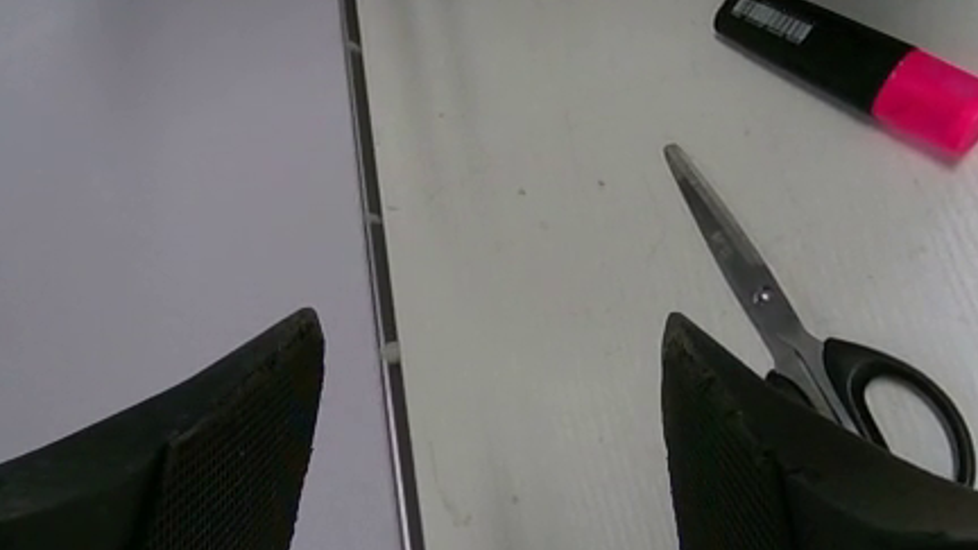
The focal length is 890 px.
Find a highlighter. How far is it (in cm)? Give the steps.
Pixel: (929, 100)
Opposite edges: (838, 103), (873, 29)
Span in the image = sqrt((873 - 838)**2 + (103 - 29)**2) = 82 px
Actual span ~ 2.8 cm
Distance = focal length * actual span / span in the image = 890 * 2.8 / 82 = 30.4 cm
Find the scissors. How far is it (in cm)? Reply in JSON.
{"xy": [829, 372], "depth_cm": 28.5}
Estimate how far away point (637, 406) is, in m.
0.32
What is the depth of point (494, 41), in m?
0.40
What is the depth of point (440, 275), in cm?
37.2
